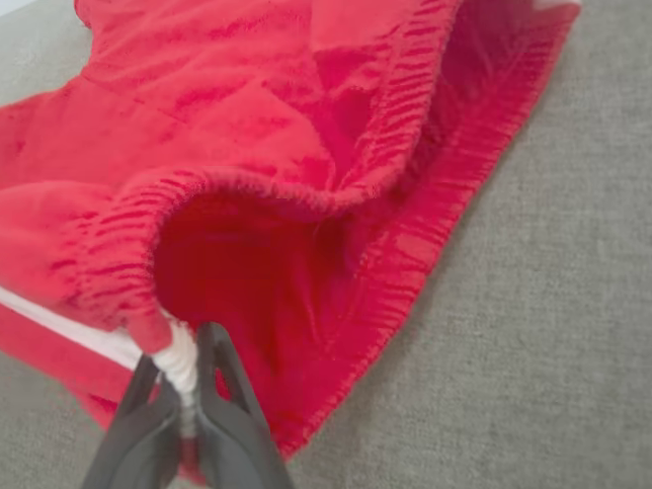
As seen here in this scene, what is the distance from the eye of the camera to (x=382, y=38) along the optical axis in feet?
0.626

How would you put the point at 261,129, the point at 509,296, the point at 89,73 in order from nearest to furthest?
the point at 509,296
the point at 261,129
the point at 89,73

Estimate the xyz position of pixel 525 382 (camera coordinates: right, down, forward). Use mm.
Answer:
(49, 35, 133)

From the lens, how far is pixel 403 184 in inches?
6.86

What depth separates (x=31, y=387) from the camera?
17.7 cm

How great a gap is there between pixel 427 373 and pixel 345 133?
0.299 feet

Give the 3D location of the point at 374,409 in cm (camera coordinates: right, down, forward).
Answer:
(1.3, 4.5, 13.8)

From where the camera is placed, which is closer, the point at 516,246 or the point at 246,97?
the point at 516,246

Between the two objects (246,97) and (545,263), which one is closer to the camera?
(545,263)

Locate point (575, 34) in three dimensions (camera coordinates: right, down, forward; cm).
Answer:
(7.9, -6.7, 19.6)

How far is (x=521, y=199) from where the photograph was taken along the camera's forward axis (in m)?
0.161

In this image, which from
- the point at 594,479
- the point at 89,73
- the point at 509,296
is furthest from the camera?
the point at 89,73

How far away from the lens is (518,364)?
13.6cm

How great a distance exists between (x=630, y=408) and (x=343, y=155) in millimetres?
110

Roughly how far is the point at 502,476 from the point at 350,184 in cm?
9.3

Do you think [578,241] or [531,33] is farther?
[531,33]

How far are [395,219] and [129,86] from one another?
0.542 ft

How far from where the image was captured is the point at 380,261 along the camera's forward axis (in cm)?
16.2

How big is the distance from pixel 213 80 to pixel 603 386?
184mm

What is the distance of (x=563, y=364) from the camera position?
0.133m

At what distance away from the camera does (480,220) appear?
16.1 centimetres

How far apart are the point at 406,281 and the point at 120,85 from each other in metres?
0.189

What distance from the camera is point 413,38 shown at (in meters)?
0.172
